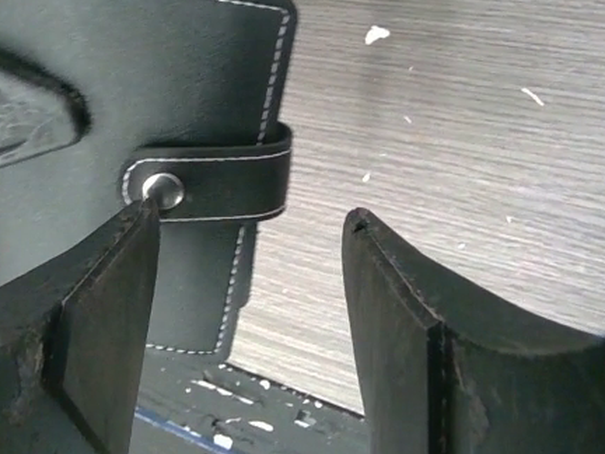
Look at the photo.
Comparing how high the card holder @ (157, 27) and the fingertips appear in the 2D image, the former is higher.
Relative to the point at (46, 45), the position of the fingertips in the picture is lower.
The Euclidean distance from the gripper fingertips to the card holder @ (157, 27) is 51 mm.
